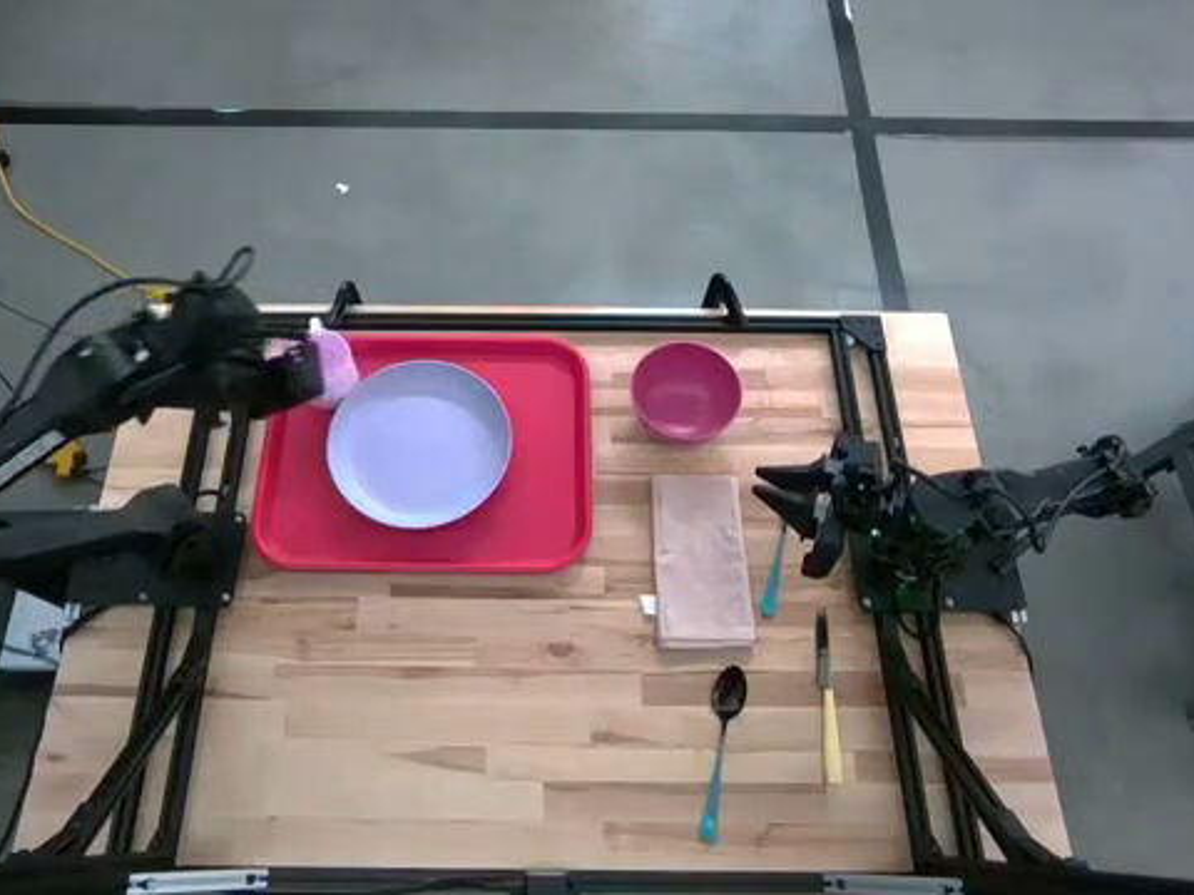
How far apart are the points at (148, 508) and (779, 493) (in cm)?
70.5
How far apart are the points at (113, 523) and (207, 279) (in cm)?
31.1
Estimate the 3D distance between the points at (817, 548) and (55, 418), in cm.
71.7
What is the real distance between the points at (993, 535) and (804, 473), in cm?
19.3
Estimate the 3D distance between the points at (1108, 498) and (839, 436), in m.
0.329
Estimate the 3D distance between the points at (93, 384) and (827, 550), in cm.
70.1
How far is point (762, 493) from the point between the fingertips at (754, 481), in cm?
2.3
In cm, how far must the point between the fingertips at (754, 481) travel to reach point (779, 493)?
3.7
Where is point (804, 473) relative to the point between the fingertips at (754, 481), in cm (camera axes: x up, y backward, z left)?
0.9, 1.4, -5.2
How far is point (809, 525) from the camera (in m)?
0.850
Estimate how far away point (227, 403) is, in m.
0.787
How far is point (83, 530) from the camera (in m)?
0.833
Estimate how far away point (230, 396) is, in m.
0.791
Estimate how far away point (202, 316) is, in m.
0.713
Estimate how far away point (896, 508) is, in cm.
83.3
